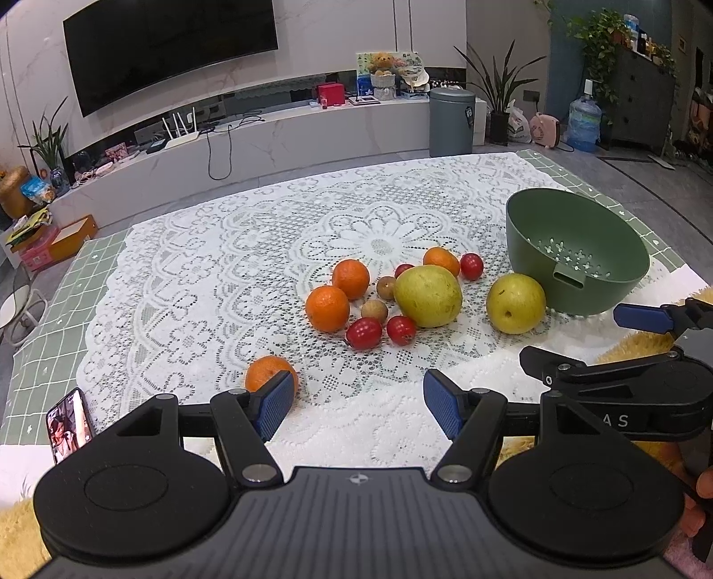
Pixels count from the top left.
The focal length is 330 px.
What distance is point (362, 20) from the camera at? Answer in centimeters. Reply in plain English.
Point (362, 20) sits 142.7 centimeters from the camera.
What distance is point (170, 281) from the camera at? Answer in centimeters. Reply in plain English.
Point (170, 281) sits 43.7 centimeters from the camera.
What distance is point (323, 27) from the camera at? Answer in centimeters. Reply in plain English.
Point (323, 27) sits 141.2 centimeters from the camera.
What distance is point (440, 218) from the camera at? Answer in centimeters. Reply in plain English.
Point (440, 218) sits 49.6 centimeters from the camera.
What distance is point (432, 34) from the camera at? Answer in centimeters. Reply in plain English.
Point (432, 34) sits 155.3 centimeters from the camera.
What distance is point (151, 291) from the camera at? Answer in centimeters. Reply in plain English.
Point (151, 291) sits 42.3 centimeters from the camera.
